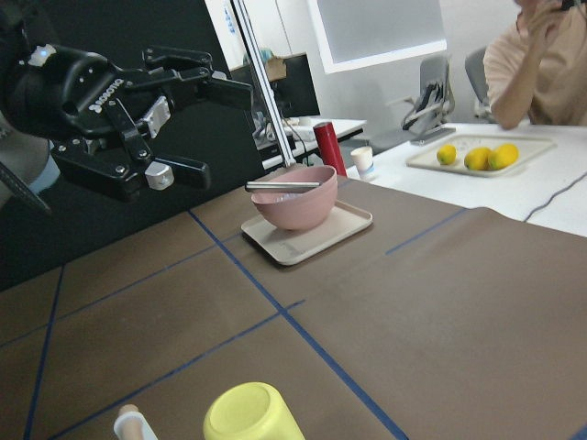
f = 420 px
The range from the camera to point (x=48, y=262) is 124.3 cm.
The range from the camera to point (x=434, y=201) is 86.1 cm.
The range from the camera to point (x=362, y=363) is 51.4 cm.
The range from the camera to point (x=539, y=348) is 45.1 cm.
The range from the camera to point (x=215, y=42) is 134.9 cm.
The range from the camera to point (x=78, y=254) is 127.6 cm.
